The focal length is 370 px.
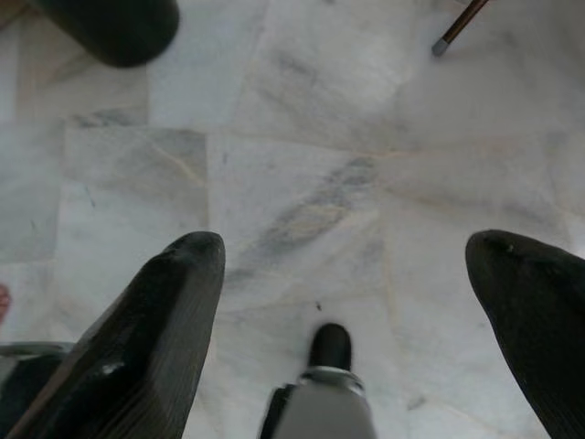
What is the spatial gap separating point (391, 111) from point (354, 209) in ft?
0.659

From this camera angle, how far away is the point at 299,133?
71.5cm

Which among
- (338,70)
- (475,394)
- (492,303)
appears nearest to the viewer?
(492,303)

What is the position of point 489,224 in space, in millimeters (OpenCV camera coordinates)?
(343, 19, 640)

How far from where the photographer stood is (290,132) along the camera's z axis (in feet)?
2.361

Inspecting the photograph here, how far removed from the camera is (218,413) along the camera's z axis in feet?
2.144

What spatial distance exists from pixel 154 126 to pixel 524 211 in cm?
73.3

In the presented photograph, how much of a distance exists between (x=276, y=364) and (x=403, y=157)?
0.434 m

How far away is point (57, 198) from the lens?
0.815 metres

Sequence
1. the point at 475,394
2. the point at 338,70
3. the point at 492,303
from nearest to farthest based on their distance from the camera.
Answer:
the point at 492,303 → the point at 475,394 → the point at 338,70

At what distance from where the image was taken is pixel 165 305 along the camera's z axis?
0.062 metres

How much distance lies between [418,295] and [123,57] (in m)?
0.777

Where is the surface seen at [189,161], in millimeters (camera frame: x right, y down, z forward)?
(-207, -105, 752)

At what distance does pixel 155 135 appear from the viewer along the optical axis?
2.574 ft

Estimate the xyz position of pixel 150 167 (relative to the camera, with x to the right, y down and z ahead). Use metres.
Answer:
(-0.294, -0.095, 0.771)

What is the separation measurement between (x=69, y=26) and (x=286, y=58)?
43.0 centimetres

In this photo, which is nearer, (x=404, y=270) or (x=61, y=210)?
(x=404, y=270)

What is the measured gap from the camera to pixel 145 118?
0.802m

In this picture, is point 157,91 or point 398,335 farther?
point 157,91

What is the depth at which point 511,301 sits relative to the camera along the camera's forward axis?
8.0 centimetres

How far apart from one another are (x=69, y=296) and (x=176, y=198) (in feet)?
0.997

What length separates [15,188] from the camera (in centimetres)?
84.3
